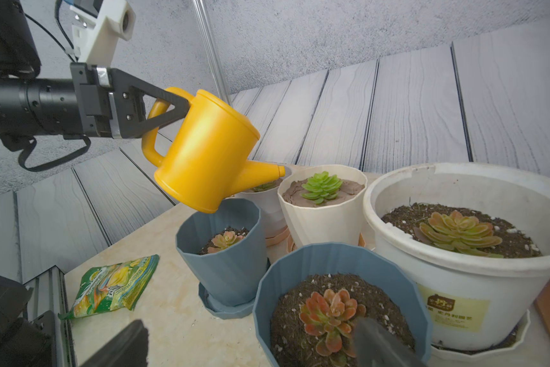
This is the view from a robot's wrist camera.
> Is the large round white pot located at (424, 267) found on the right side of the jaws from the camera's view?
Yes
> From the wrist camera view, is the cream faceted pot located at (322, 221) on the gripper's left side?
No
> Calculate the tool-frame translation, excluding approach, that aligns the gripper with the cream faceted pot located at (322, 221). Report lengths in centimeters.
Right 9.2 cm, down 6.9 cm
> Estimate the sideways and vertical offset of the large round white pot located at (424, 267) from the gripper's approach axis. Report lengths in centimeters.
Right 14.9 cm, down 4.5 cm
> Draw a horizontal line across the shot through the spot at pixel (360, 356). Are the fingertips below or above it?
Above
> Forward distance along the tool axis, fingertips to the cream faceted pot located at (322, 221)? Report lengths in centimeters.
19.0 cm
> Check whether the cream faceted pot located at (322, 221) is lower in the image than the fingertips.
No
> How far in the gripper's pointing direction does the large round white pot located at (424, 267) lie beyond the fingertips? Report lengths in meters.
0.082 m
